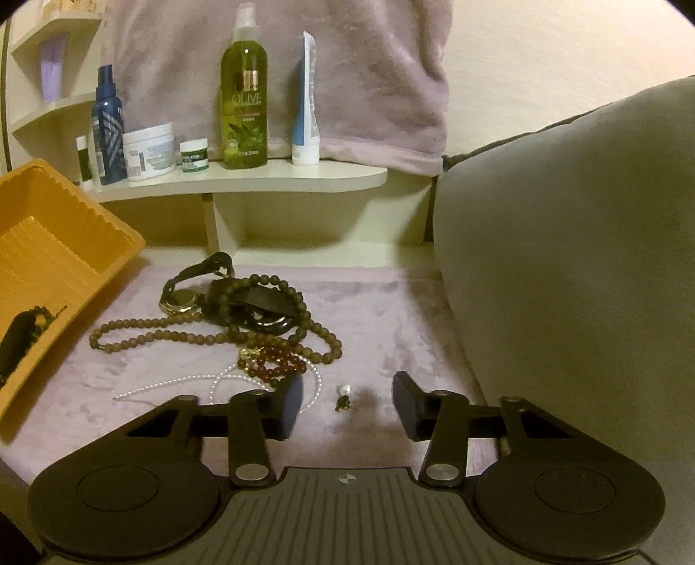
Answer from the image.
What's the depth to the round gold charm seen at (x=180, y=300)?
0.270 metres

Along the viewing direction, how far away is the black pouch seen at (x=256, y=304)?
0.237 metres

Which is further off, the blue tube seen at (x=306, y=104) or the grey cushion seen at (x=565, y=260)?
The blue tube

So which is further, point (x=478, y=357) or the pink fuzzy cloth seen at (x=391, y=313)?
The pink fuzzy cloth seen at (x=391, y=313)

